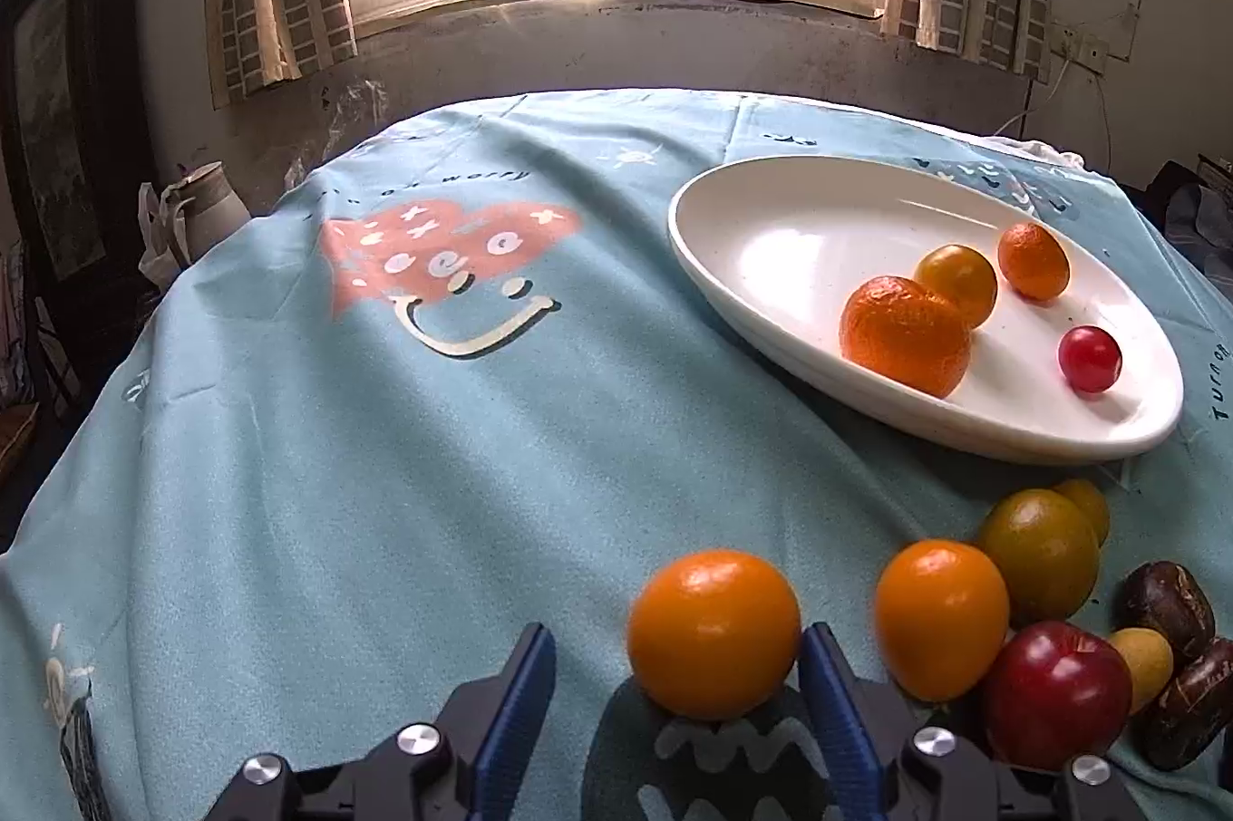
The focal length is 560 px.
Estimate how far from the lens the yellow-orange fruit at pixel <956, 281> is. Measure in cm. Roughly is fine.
Depth: 19 cm.
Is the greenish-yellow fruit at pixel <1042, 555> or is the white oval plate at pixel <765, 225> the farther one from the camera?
The white oval plate, I'd say.
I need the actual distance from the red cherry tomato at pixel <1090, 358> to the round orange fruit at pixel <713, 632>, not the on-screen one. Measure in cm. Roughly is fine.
My estimate is 20 cm.
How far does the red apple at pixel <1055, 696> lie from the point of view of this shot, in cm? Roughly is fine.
10 cm, roughly.
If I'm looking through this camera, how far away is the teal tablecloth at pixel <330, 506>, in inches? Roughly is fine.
Close to 6 in.
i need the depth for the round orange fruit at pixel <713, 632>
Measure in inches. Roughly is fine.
4 in from the camera.
